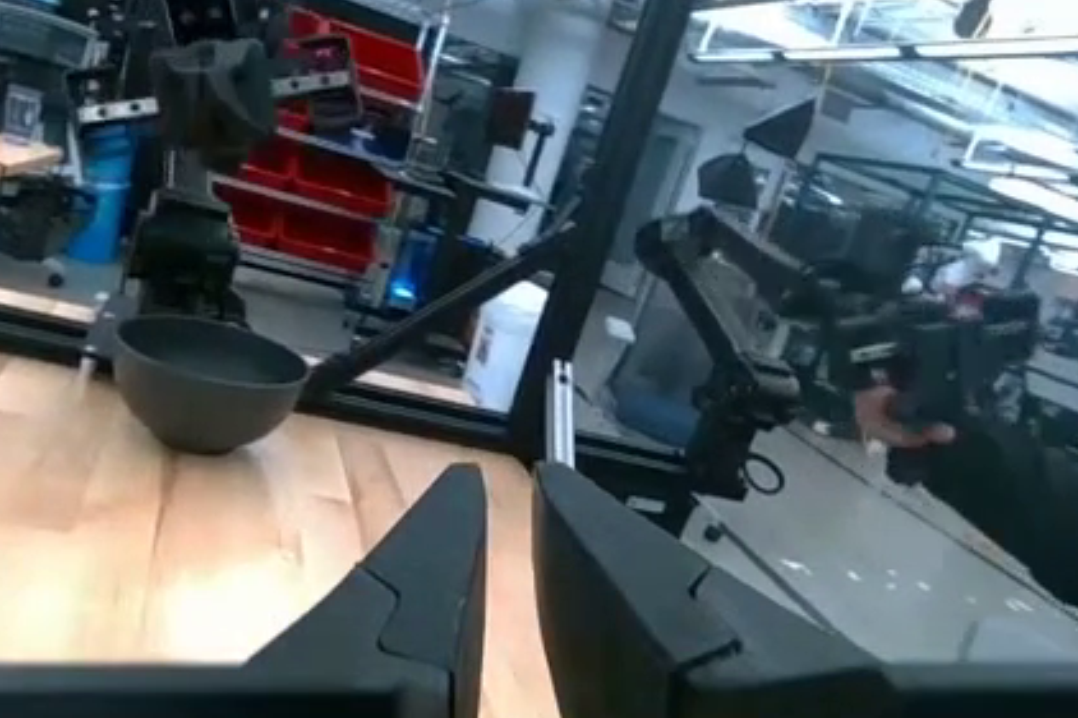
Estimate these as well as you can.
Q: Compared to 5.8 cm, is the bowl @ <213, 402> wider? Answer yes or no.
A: Yes.
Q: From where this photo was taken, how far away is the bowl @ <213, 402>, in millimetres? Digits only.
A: 588
